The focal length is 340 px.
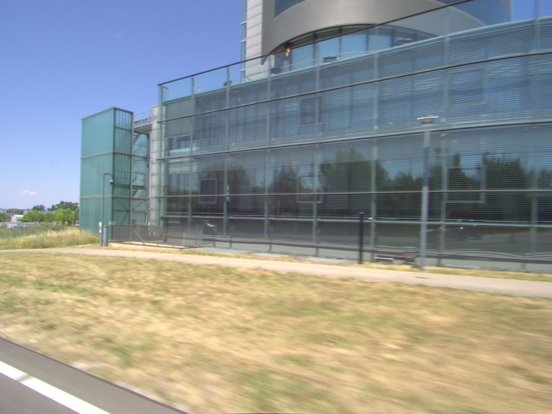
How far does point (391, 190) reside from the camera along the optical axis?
13568 millimetres

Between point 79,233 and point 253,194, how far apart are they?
60.4ft

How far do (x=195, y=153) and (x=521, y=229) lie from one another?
49.2ft

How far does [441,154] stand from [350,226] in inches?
177

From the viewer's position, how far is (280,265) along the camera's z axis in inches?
443

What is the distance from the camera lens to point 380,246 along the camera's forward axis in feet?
46.7

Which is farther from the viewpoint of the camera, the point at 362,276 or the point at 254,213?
the point at 254,213

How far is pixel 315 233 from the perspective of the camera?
51.6 ft

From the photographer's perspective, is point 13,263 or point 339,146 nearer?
point 13,263

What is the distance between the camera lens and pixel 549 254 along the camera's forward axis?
1195cm

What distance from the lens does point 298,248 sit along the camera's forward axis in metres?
16.2

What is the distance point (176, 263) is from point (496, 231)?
11228mm

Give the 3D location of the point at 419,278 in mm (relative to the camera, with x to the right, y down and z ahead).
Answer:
(3774, 1819, 9110)

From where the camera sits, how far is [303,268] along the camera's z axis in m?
10.5

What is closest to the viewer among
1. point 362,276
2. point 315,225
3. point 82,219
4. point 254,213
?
point 362,276

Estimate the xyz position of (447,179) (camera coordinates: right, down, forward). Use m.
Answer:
(6.51, -1.00, 13.22)

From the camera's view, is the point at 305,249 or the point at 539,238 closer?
the point at 539,238

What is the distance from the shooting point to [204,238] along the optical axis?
19.0m

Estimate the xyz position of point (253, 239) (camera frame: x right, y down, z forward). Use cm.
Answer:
(-114, 153, 1640)

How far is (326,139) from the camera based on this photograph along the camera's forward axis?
51.4 feet

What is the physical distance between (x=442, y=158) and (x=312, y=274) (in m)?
7.46

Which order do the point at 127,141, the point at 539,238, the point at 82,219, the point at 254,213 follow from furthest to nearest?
the point at 82,219 > the point at 127,141 > the point at 254,213 > the point at 539,238

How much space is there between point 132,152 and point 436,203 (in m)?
23.7
